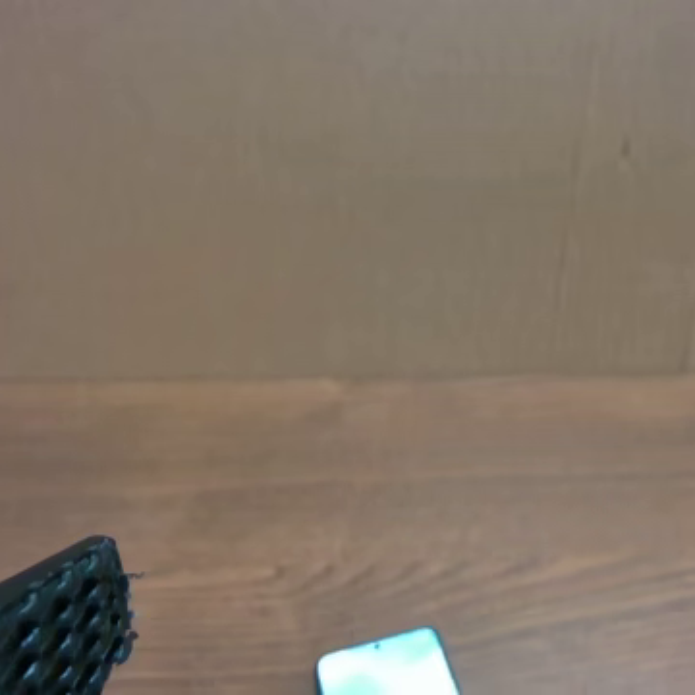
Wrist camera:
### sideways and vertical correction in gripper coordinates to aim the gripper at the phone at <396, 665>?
left: 1.9 centimetres / down: 25.2 centimetres

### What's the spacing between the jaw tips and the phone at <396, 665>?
30.7 centimetres

